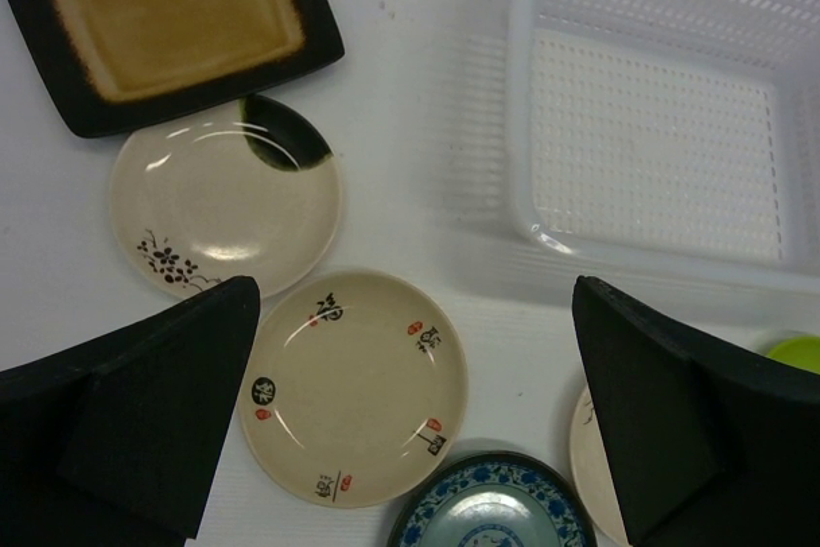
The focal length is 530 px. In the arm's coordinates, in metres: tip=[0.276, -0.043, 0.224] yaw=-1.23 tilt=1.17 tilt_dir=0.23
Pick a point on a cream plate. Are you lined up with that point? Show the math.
Cream plate: pixel (353, 387)
Spot straight below the gripper: (347, 341)
Error right in the image ≈ 0.004 m
Error up in the image ≈ -0.030 m
Image right, in the arm's axes = (cos(yaw), sin(yaw)) = (cos(-1.23), sin(-1.23)) = (0.334, -0.942)
Image up, in the arm's axes = (-sin(yaw), cos(yaw)) = (0.942, 0.334)
Move = error right × image right + error up × image up = 0.004 × (0.334, -0.942) + (-0.030) × (0.942, 0.334) = (-0.027, -0.014) m
Goal = tip + move = (0.276, -0.043) + (-0.027, -0.014) = (0.249, -0.057) m
Length of the move = √((-0.027)² + (-0.014)²) = 0.030 m
Lined up (within 0.02 m)? 0.030 ≥ 0.02, so no
